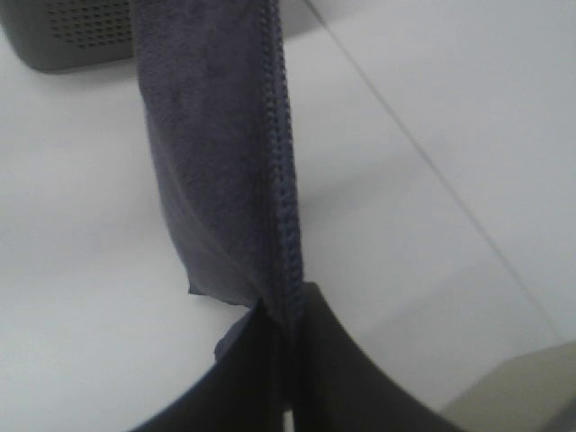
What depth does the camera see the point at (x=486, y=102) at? From the viewpoint of this photo, the point at (x=486, y=102) is 634 millimetres away.
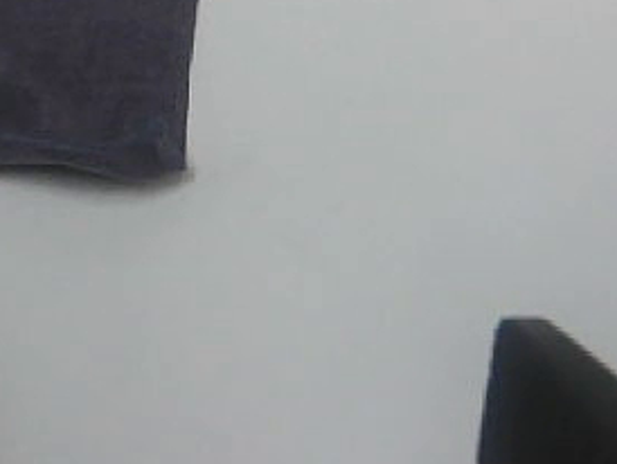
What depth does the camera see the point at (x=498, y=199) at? From the viewpoint of this photo, the point at (x=498, y=199) is 447 millimetres away.
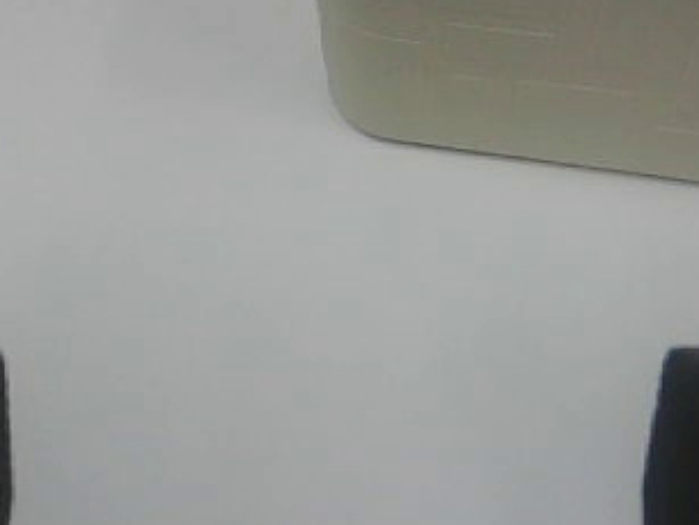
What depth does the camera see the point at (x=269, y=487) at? From the viewpoint of this photo, the point at (x=269, y=487) is 383 millimetres away.
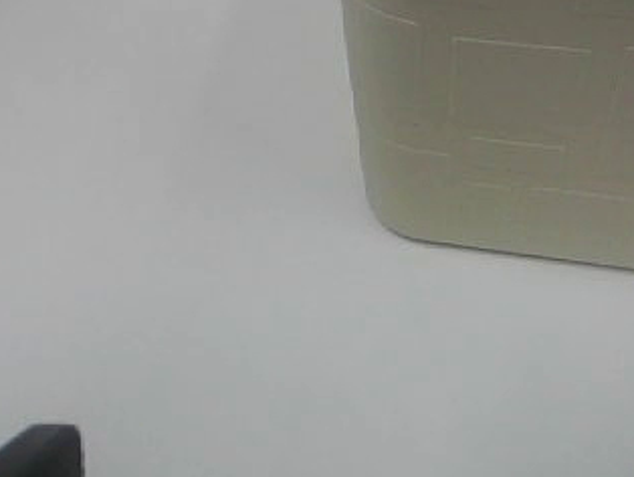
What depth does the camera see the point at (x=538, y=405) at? From the viewpoint of this photo, the point at (x=538, y=405) is 404 millimetres away.
